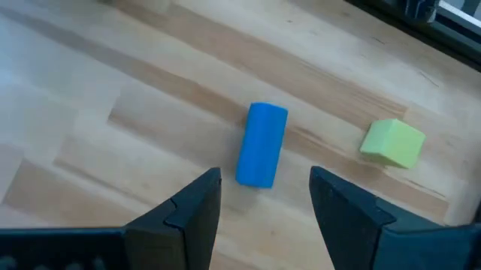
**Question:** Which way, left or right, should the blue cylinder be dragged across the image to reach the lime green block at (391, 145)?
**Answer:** right

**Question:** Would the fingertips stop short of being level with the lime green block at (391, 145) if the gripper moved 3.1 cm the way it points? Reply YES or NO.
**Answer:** YES

